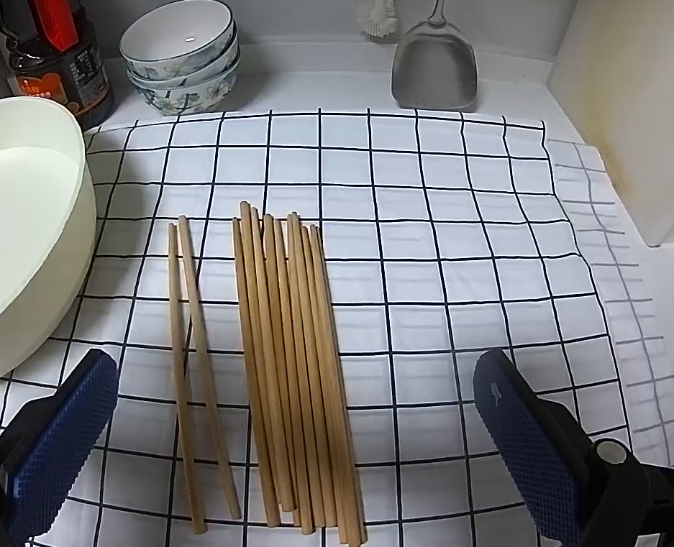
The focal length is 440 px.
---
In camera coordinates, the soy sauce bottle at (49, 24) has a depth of 30 cm.
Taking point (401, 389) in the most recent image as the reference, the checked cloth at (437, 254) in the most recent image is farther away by 6 cm.
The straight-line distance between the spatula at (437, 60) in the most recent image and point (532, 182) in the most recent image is 15 cm.
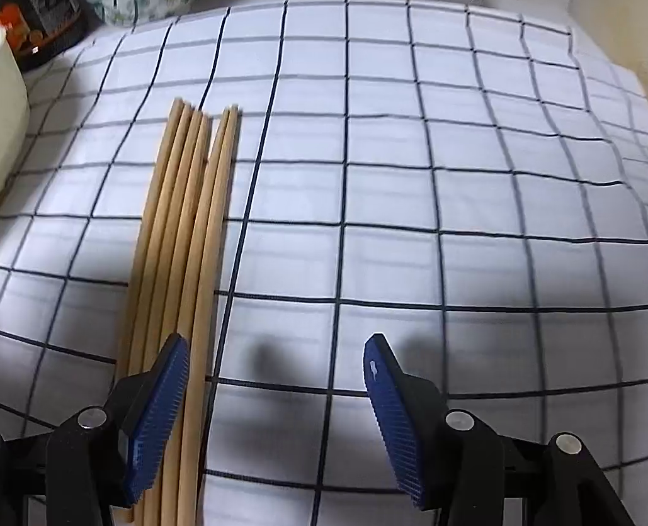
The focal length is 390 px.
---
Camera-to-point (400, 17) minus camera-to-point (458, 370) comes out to 9 cm.
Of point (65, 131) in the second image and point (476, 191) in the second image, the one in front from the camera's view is point (476, 191) in the second image.
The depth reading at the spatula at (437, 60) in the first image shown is 40 cm.
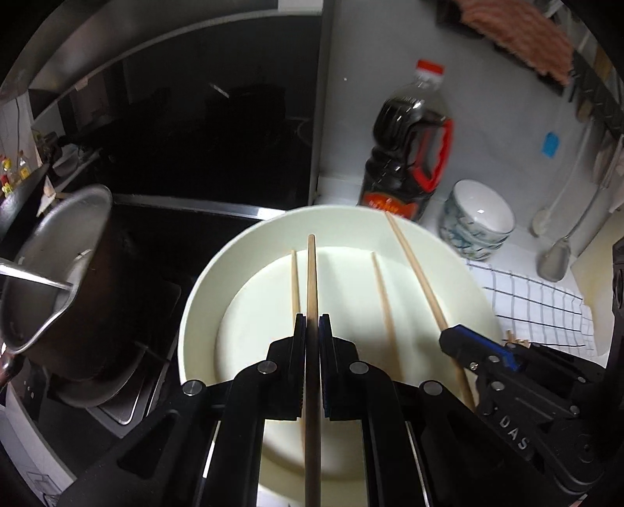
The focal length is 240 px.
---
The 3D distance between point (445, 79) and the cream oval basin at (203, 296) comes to 40 cm.
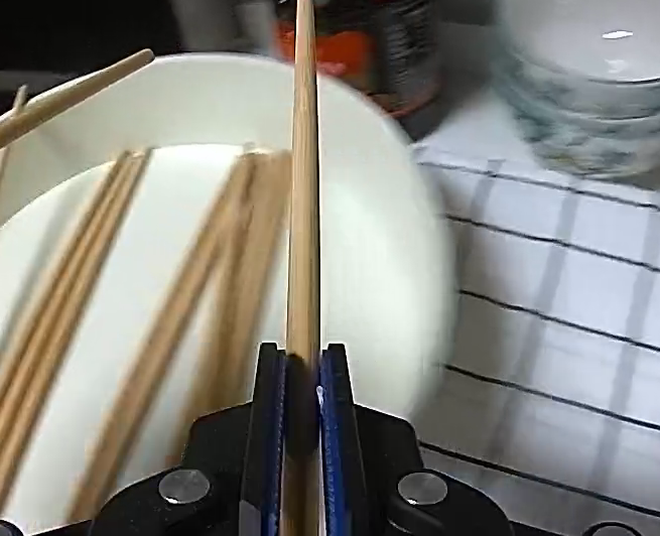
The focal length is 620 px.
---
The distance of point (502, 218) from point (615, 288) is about 7 cm.
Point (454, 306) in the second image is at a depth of 16 cm.
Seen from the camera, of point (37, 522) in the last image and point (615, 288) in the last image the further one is point (615, 288) in the last image.
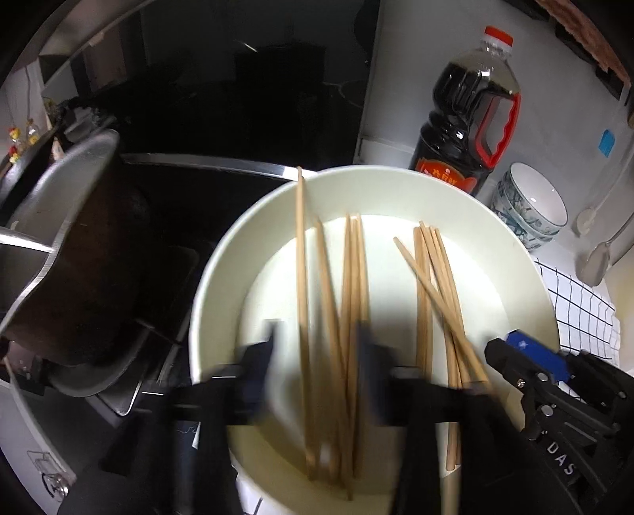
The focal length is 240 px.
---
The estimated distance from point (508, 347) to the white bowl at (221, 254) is 19 cm.
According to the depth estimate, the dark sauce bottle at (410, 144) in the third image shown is 23 cm from the camera.
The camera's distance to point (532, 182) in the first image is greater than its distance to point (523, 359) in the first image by 9 cm.
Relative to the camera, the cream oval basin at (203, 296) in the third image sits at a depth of 19 cm.
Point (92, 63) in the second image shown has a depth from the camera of 25 cm.
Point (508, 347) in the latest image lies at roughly 10 cm from the camera.
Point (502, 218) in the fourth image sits 31 cm from the camera.
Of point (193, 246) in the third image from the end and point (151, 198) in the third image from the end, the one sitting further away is point (151, 198) in the third image from the end.
